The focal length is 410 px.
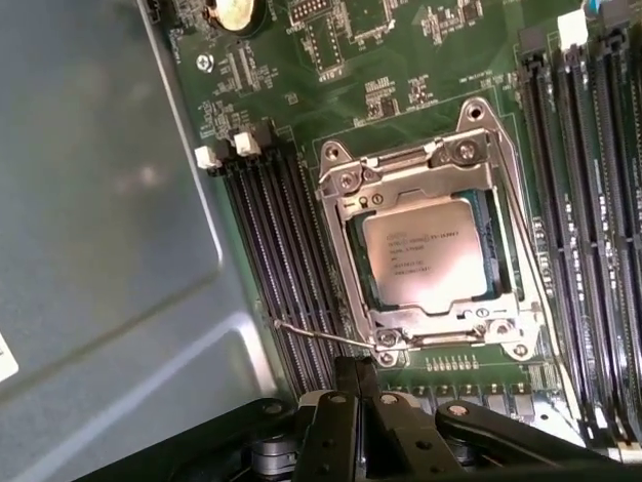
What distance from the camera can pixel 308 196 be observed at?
176 millimetres

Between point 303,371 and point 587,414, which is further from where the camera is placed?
point 303,371

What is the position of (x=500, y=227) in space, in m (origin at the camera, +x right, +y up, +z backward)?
(0.066, 0.005, -0.147)

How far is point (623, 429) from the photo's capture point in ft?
0.486

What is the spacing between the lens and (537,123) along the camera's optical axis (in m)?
0.134

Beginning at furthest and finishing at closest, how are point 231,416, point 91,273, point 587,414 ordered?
point 587,414
point 91,273
point 231,416

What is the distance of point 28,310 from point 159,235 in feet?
0.185

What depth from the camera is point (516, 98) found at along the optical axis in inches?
5.43

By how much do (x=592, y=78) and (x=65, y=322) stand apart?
0.180 metres

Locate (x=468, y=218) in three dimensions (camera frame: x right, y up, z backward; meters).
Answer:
(0.054, 0.008, -0.147)

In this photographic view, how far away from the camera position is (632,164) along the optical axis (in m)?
0.128

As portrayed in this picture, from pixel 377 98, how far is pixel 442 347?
0.104 m

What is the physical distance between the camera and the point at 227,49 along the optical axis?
172 mm

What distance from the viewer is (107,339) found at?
134mm

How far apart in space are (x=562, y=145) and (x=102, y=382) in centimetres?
17.1

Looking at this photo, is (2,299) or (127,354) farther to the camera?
(127,354)

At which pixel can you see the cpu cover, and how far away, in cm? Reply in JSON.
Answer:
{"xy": [353, 243], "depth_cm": 17.0}

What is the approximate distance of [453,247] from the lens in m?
0.152
